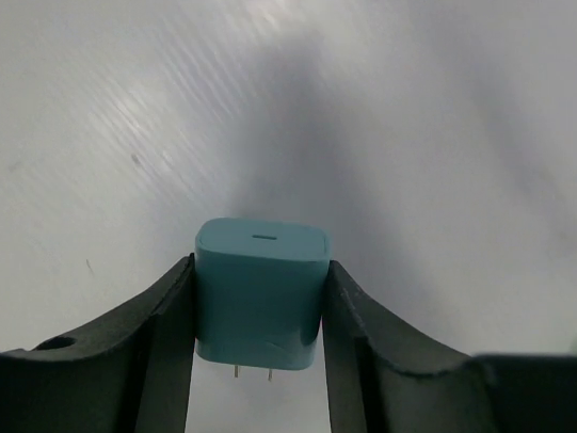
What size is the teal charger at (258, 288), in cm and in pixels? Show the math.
Actual size ~ 4.8 cm
Opposite edges: (251, 366), (265, 222)
Size in the image = sqrt((265 - 251)**2 + (366 - 222)**2) = 145 px
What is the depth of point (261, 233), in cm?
13.4
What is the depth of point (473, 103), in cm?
16.9
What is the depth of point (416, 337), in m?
0.08
